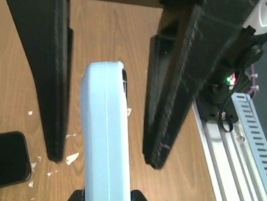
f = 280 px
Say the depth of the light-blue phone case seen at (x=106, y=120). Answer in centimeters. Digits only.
7.4
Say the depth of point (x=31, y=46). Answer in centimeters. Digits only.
8.2
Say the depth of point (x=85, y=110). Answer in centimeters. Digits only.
7.5
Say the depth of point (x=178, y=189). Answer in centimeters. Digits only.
39.3
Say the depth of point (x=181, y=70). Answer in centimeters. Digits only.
9.0
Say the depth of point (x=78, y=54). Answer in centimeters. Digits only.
47.9
